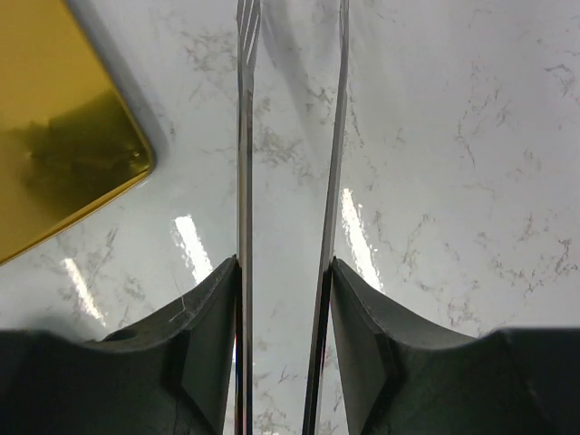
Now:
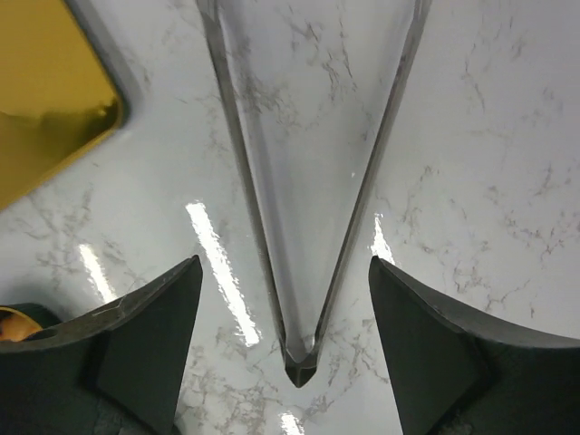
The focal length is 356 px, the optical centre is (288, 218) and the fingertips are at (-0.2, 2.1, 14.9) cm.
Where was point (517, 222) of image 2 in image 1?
[503, 264]
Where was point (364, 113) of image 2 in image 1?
[370, 167]
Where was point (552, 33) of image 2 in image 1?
[530, 104]
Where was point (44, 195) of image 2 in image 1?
[71, 234]
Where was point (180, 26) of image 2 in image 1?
[206, 86]
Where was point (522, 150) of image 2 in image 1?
[507, 202]
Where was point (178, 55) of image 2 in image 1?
[203, 111]
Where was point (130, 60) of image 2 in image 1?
[159, 114]
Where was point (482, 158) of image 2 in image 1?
[473, 208]
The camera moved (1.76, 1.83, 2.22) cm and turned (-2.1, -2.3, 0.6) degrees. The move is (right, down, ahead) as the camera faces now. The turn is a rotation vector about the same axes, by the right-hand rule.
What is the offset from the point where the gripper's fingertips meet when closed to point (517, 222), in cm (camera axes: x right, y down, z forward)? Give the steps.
In image 1: (503, 264)
Lens distortion: small
With the camera's turn undone = (503, 264) rotated by (2.1, 2.3, -0.6) degrees = (522, 249)
Shift in y = 249 - 222 = 27 px
Pixels from centre = 249 - 218 = 31 px
Depth = (focal length · move down - pixels from centre · move ahead) / shift = (356 · 1.83 - 31 · 2.22) / 27 = (651.48 - 68.82) / 27 = 582.66 / 27 = 21.6 cm
Right of the camera ≈ 14.1 cm
Down from the camera ≈ 0.3 cm
From the fingertips = (right, down, depth) - fingertips = (14.1, 0.3, 21.6) - (-0.2, 2.1, 14.9) = (14.3, -1.8, 6.7) cm
Between the fingers? no
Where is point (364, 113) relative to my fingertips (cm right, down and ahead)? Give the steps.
In image 1: (370, 167)
Lens distortion: small
With the camera's turn undone = (370, 167) rotated by (2.1, 2.3, -0.6) degrees = (385, 152)
Shift in y = 152 - 113 = 39 px
Pixels from centre = 152 - 218 = -66 px
Depth = (focal length · move down - pixels from centre · move ahead) / shift = (356 · 1.83 - (-66) · 2.22) / 39 = (651.48 - (-146.52)) / 39 = 798 / 39 = 20.5 cm
Right of the camera = (x - centre x) · depth / focal length = (364 - 288) · 20.5 / 356 = 4.4 cm
Down from the camera = (y - centre y) · depth / focal length = (113 - 218) · 20.5 / 356 = -6.0 cm
From the fingertips = (right, down, depth) - fingertips = (4.4, -6.0, 20.5) - (-0.2, 2.1, 14.9) = (4.6, -8.1, 5.6) cm
Between the fingers? no
